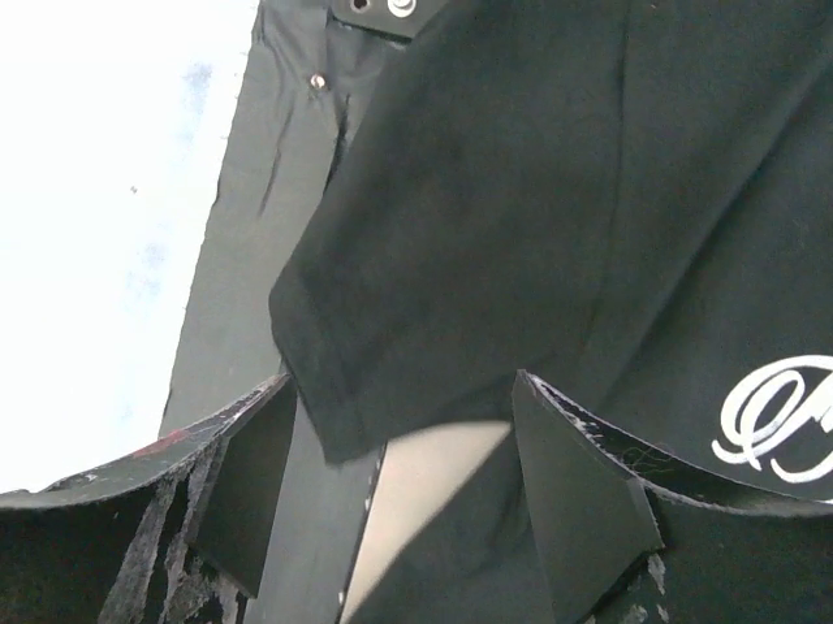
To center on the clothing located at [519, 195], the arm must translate right.
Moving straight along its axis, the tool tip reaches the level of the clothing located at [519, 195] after 119 millimetres.
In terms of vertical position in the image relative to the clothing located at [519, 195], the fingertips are further down.
